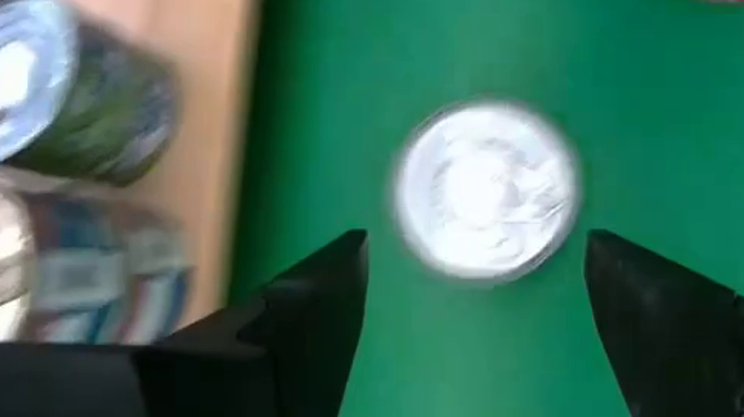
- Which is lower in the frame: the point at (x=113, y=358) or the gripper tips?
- In the frame, the point at (x=113, y=358) appears lower than the gripper tips.
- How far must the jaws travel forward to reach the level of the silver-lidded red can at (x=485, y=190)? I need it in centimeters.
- Still 11.0 centimeters.
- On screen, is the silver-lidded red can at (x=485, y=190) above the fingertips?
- Yes.
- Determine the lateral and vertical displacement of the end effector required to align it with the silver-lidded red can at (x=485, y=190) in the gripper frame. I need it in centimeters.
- It's 1.7 centimeters right and 2.9 centimeters down in the gripper's frame.
